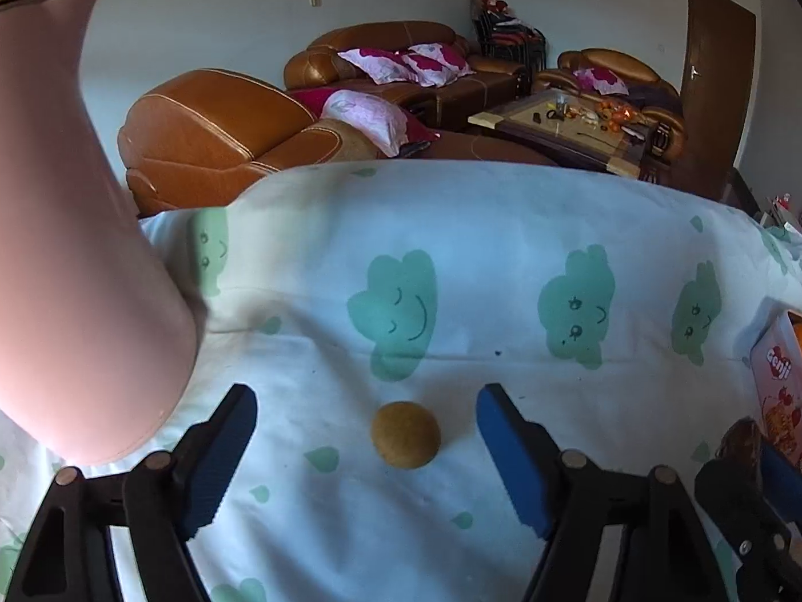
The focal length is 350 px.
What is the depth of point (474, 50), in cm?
305.0
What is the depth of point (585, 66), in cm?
242.6
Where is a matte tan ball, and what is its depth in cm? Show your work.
Location: (406, 433)
Edge pixels: (370, 435), (441, 435)
Span in the image = 441 - 370 = 71 px
Real span: about 2.7 cm
Distance = focal length * real span / span in the image = 350 * 2.7 / 71 = 13.3 cm
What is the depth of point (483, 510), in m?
0.114
